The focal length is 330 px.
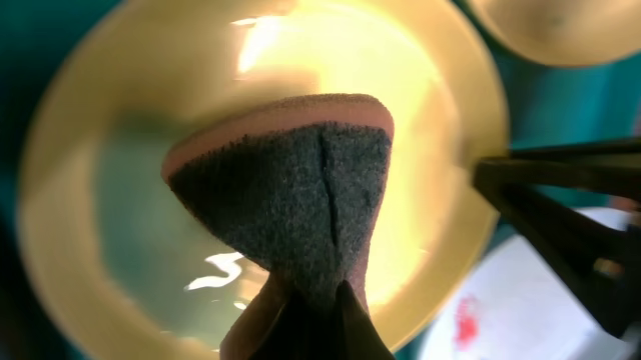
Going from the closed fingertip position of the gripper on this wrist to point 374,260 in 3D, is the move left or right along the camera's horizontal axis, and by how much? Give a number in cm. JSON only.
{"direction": "right", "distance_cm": 2.7}

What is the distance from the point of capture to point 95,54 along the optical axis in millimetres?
98

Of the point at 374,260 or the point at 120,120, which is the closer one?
the point at 120,120

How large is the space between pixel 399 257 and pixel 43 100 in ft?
0.516

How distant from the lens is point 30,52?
9.3 centimetres

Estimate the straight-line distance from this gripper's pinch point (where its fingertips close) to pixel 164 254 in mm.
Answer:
70

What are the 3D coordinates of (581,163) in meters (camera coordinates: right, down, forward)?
(0.097, -0.006, 0.121)

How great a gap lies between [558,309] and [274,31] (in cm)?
27.8

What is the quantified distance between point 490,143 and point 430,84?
3.9cm

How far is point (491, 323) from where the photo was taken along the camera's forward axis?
0.736 feet

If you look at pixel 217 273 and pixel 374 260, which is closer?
pixel 217 273

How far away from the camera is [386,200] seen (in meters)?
0.154

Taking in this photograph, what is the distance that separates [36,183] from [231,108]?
0.216 ft

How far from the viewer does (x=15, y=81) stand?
94mm

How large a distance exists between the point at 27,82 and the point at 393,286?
17.0cm

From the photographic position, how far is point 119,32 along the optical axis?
99 millimetres

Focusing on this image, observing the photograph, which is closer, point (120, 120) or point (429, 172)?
point (120, 120)

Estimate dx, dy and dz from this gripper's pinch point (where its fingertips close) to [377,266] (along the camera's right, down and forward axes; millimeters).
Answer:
(29, 10, 72)

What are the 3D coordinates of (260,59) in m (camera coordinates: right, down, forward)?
(-0.022, -0.043, 0.116)

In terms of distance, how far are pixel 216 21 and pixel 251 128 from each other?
51mm

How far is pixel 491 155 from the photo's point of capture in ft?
0.488

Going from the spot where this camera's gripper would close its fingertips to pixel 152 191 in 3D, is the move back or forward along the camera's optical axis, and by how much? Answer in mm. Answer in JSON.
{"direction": "forward", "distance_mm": 24}

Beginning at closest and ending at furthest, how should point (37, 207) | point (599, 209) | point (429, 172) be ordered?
point (37, 207) < point (429, 172) < point (599, 209)

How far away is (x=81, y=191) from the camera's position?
0.109 meters

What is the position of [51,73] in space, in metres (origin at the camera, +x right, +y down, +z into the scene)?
(-0.081, -0.032, 0.096)

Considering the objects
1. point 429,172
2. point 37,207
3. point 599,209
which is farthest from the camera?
point 599,209

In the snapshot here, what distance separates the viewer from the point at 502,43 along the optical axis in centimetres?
15.1
